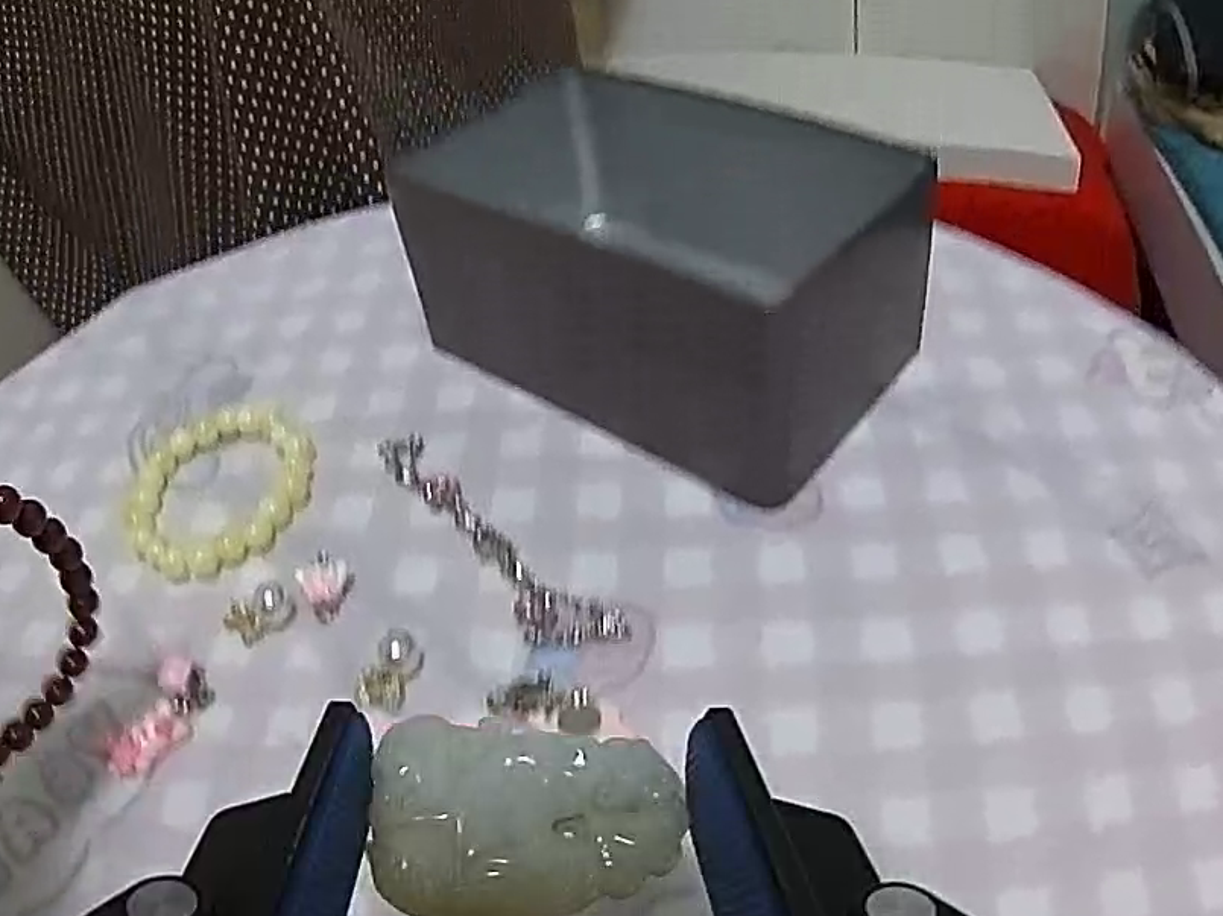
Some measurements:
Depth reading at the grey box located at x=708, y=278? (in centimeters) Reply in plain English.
Estimated at 20.6 cm.
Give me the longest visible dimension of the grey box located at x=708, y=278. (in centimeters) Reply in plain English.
Estimated 16.5 cm.
